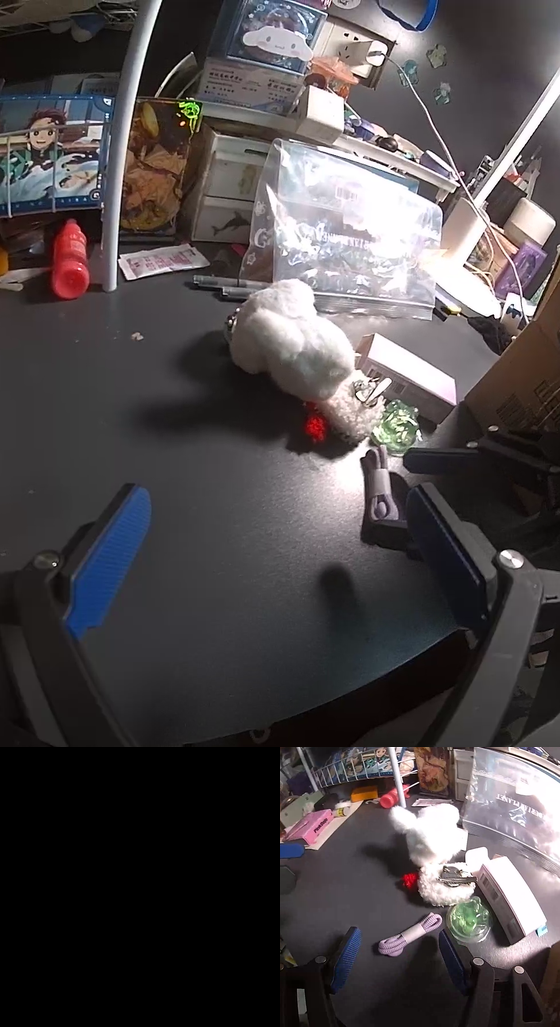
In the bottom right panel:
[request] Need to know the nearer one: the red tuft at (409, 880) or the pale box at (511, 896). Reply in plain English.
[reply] Between the red tuft at (409, 880) and the pale box at (511, 896), the lens is nearest to the pale box.
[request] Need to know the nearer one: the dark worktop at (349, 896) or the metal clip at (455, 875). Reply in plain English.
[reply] Between the dark worktop at (349, 896) and the metal clip at (455, 875), the lens is nearest to the metal clip.
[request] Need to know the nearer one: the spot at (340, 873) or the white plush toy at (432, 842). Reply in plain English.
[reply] Between the spot at (340, 873) and the white plush toy at (432, 842), the lens is nearest to the white plush toy at (432, 842).
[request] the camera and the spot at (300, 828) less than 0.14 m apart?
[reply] no
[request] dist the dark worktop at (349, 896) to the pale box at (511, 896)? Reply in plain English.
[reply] The direct distance between the dark worktop at (349, 896) and the pale box at (511, 896) works out to 178 mm.
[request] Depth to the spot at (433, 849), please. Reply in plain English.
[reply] The camera is separated from the spot at (433, 849) by 136 mm.
